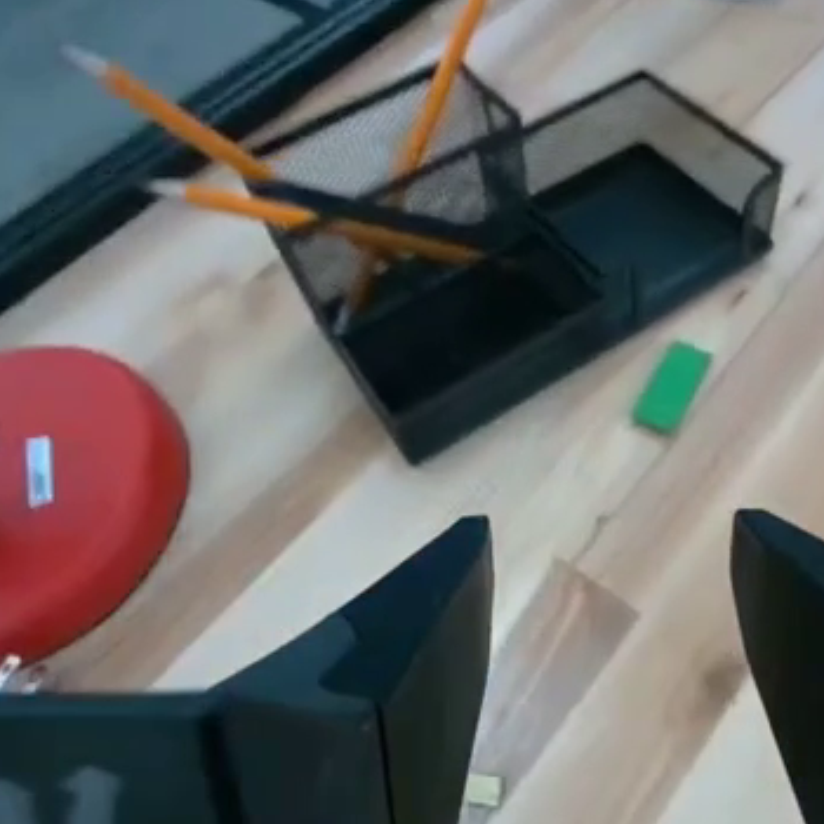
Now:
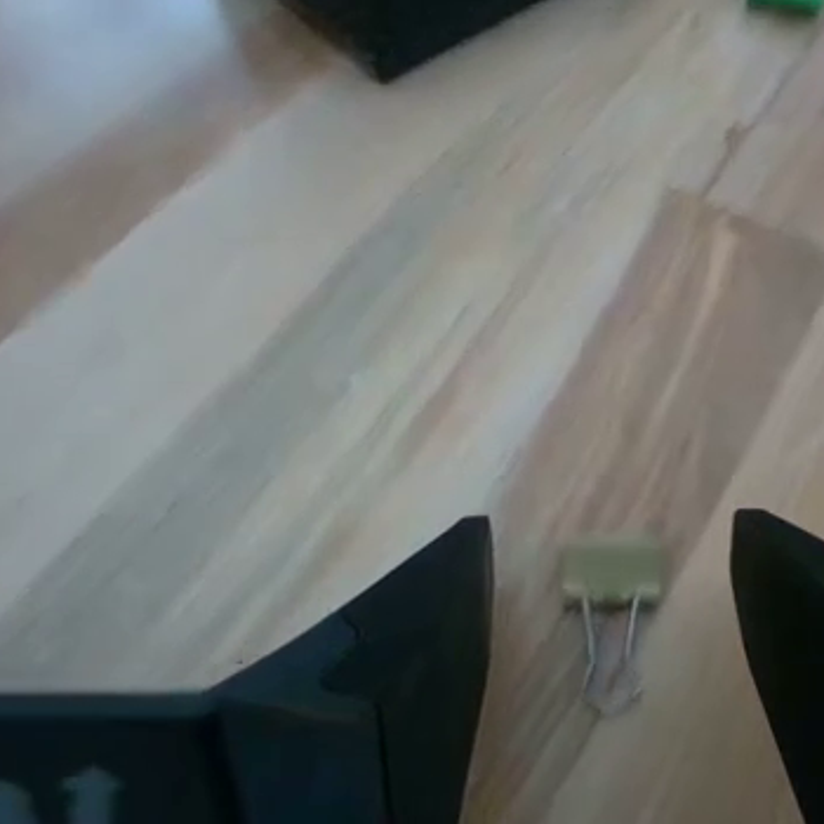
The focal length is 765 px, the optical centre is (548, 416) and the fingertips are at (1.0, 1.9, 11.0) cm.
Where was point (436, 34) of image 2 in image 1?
[445, 439]
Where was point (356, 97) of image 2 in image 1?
[399, 474]
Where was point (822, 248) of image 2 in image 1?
[631, 606]
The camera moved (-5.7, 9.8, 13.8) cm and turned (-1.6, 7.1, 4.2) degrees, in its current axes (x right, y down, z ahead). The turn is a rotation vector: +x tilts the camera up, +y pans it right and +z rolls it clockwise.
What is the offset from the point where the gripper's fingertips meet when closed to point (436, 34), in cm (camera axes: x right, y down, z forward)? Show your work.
Same point in image 1: (445, 439)
Lens distortion: small
Without the rotation = (445, 439) rotated by (1.6, -7.1, -4.2) degrees = (348, 429)
Shift in y = 429 - 34 = 395 px
Pixels from centre = 429 - 416 = 13 px
Depth = (focal length × move down - pixels from centre × move ahead) / shift = (765 × 9.8 - 13 × 13.8) / 395 = (7497 - 179.4) / 395 = 7317.6 / 395 = 18.5 cm
Right of the camera = (x - centre x) × depth / focal length = (436 - 548) × 18.5 / 765 = -2.7 cm
Down from the camera = (y - centre y) × depth / focal length = (34 - 416) × 18.5 / 765 = -9.2 cm
Offset = (right, down, depth) - fingertips = (-2.7, -9.2, 18.5) - (1.0, 1.9, 11.0) = (-3.7, -11.1, 7.5) cm
Between the fingers? no
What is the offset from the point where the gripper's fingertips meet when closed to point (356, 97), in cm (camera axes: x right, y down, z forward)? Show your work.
Same point in image 1: (399, 474)
Lens distortion: small
Without the rotation = (399, 474) rotated by (1.6, -7.1, -4.2) degrees = (302, 469)
Shift in y = 469 - 97 = 372 px
Pixels from centre = 469 - 416 = 53 px
Depth = (focal length × move down - pixels from centre × move ahead) / shift = (765 × 9.8 - 53 × 13.8) / 372 = (7497 - 731.4) / 372 = 6765.6 / 372 = 18.2 cm
Right of the camera = (x - centre x) × depth / focal length = (356 - 548) × 18.2 / 765 = -4.6 cm
Down from the camera = (y - centre y) × depth / focal length = (97 - 416) × 18.2 / 765 = -7.6 cm
Offset = (right, down, depth) - fingertips = (-4.6, -7.6, 18.2) - (1.0, 1.9, 11.0) = (-5.6, -9.5, 7.2) cm
Between the fingers? no
